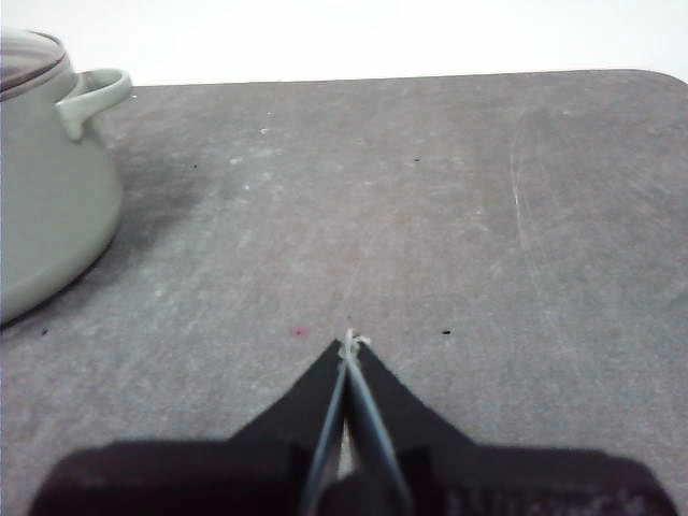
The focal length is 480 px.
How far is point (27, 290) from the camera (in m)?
0.28
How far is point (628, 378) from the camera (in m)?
0.25
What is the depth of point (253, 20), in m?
0.67
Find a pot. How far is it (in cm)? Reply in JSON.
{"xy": [48, 194], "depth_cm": 28.7}
